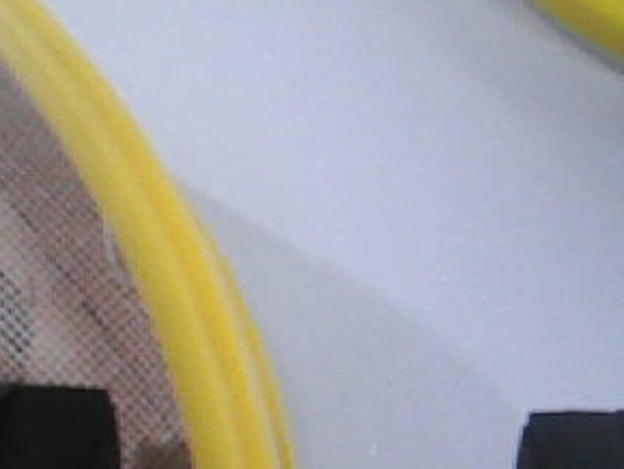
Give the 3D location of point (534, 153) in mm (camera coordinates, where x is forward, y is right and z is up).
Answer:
(236, 50, 18)

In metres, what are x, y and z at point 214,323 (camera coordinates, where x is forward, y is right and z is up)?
(0.125, -0.012, -0.011)

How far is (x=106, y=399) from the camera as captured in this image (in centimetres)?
11.2

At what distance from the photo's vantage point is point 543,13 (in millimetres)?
242

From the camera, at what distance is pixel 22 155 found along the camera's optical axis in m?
0.153

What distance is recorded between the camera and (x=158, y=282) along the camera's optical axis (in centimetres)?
12.5

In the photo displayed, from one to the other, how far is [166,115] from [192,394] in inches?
4.89

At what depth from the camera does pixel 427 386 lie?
0.227 meters

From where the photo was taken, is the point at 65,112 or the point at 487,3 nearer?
the point at 65,112

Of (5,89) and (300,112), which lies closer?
(5,89)

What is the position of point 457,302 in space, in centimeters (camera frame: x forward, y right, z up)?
(23.0, 3.2, -1.5)

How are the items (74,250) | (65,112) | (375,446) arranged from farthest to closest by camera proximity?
(375,446)
(74,250)
(65,112)

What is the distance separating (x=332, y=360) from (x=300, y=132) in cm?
5.1

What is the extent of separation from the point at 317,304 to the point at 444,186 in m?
0.039

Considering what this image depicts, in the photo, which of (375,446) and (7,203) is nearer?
(7,203)

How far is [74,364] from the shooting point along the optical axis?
0.148 metres

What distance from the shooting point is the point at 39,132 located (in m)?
0.151

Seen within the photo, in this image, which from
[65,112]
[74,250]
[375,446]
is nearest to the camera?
[65,112]

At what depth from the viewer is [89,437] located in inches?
4.18

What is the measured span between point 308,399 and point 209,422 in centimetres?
10.6

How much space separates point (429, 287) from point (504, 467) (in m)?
0.041

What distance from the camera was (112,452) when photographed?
0.366 ft

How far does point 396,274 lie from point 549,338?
3.6 centimetres
